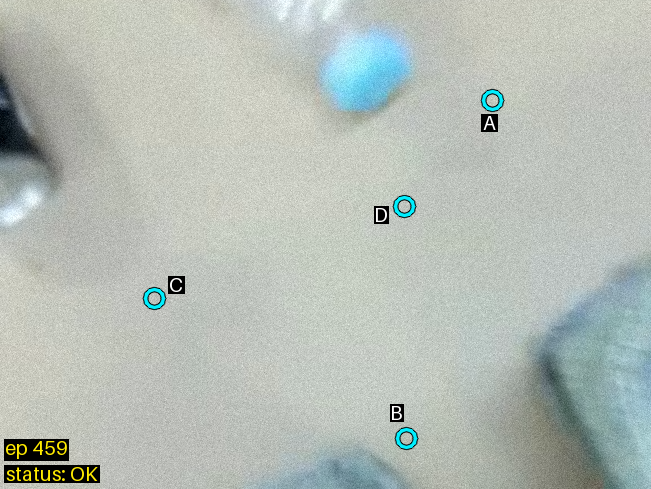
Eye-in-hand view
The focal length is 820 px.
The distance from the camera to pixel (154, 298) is 34.2 centimetres.
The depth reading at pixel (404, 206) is 33.3 centimetres.
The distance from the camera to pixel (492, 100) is 33.5 centimetres.
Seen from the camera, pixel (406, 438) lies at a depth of 31.6 centimetres.
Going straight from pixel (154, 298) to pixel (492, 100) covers 16.5 centimetres.
